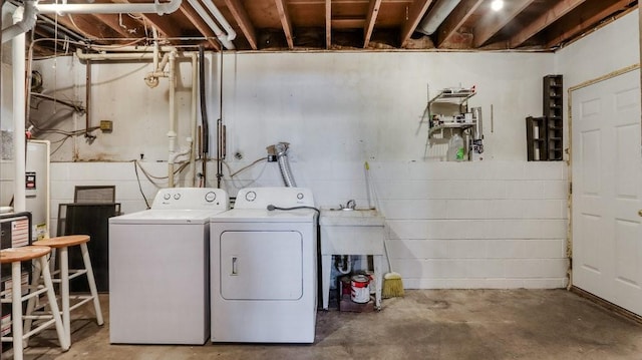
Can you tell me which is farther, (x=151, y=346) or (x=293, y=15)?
(x=293, y=15)

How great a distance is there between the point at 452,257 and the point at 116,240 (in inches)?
117

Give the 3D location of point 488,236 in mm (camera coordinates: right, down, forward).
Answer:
(1692, 569, 3469)

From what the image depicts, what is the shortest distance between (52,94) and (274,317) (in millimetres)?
3330

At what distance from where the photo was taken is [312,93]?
11.6 feet

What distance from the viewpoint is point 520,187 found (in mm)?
3457

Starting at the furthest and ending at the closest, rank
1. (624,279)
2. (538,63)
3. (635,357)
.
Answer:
1. (538,63)
2. (624,279)
3. (635,357)

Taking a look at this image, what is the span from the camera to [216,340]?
240 centimetres

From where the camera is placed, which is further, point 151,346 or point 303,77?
point 303,77

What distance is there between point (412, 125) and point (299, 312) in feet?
7.07

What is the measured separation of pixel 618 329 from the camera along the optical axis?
2.64m

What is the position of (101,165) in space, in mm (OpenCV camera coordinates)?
(-2249, -144, 3514)

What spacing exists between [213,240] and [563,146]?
346 cm

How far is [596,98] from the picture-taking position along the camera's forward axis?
310 cm

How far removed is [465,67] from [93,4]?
335 cm

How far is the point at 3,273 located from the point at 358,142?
9.65 ft

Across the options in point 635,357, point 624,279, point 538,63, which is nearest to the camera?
point 635,357

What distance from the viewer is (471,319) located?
279 centimetres

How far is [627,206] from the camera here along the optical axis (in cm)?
285

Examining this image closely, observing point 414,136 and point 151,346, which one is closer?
point 151,346

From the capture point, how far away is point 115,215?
335 cm

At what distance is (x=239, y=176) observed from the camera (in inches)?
139

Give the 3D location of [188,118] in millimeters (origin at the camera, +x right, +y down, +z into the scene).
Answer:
(-1388, -639, 3576)
